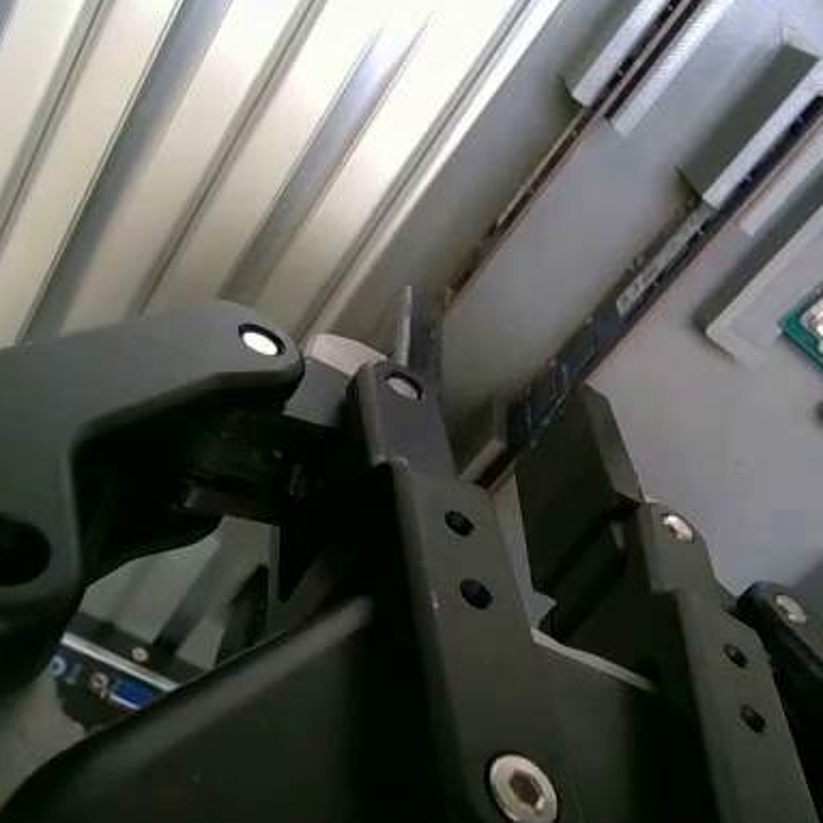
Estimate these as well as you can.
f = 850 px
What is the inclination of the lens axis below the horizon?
60°
